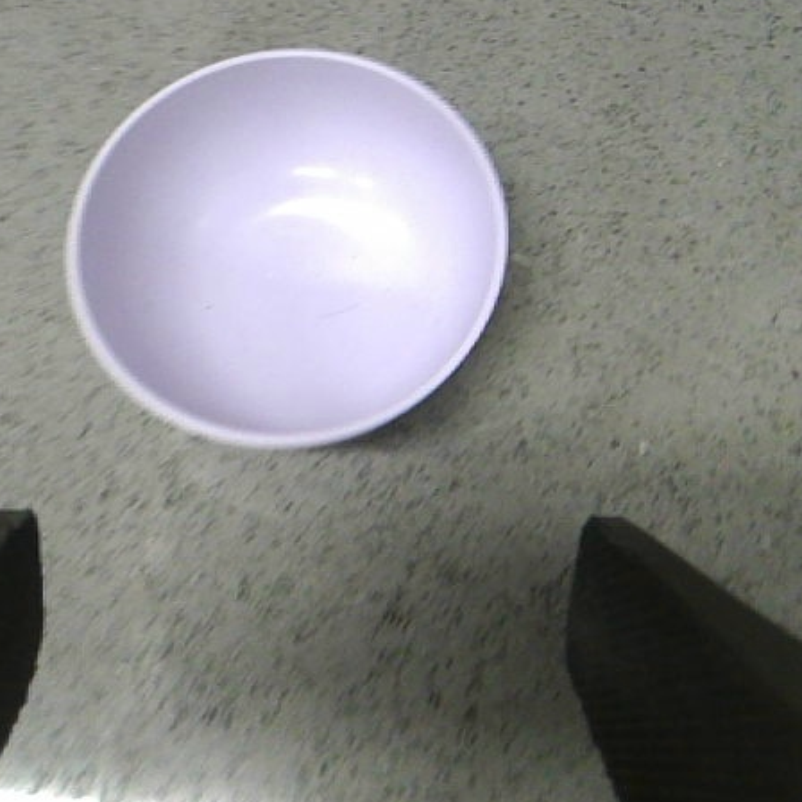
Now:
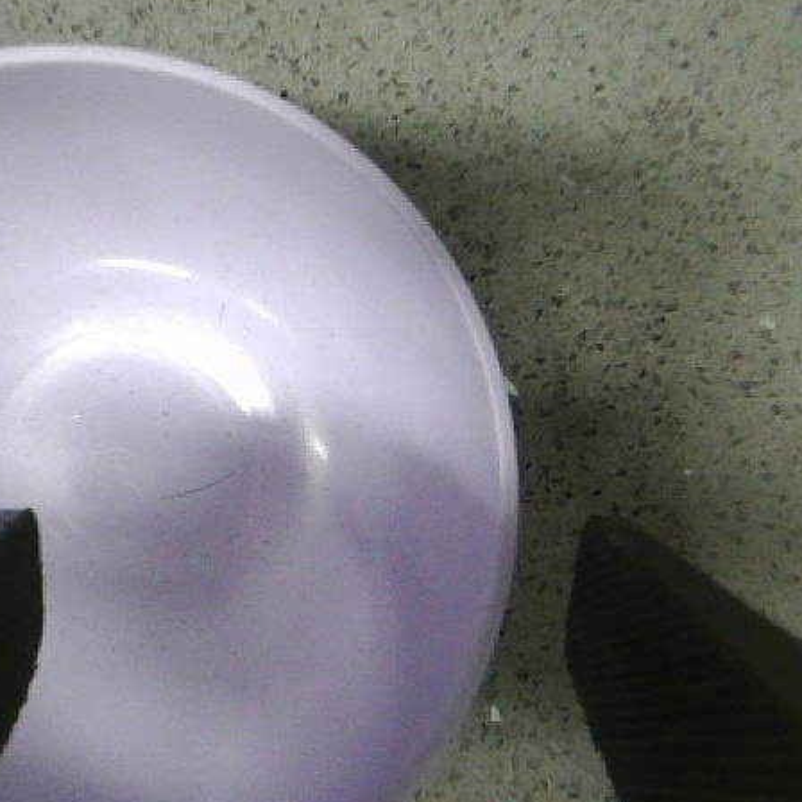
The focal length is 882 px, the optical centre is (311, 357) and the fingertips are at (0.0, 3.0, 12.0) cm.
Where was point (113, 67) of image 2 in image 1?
[318, 59]
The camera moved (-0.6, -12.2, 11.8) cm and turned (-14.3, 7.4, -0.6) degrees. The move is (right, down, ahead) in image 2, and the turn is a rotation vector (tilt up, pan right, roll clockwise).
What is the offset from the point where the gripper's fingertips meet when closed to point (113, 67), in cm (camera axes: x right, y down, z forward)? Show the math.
Match in image 1: (318, 59)
Lens distortion: small
Without the rotation = (318, 59) rotated by (14.3, -7.4, 0.6) degrees = (201, -220)
Parallax in y = -220 - 67 = -287 px
Pixels from centre = -220 - 357 = -577 px
Depth = (focal length · move down - pixels from centre · move ahead) / parallax = (882 · (-12.2) - (-577) · 11.8) / (-287) = (-10760.4 - (-6808.6)) / (-287) = -3951.8 / (-287) = 13.8 cm
Right of the camera = (x - centre x) · depth / focal length = (113 - 311) · 13.8 / 882 = -3.1 cm
Down from the camera = (y - centre y) · depth / focal length = (67 - 357) · 13.8 / 882 = -4.5 cm
Offset = (right, down, depth) - fingertips = (-3.1, -4.5, 13.8) - (0.0, 3.0, 12.0) = (-3.1, -7.5, 1.8) cm
Would the fingertips close on that exact spot? no
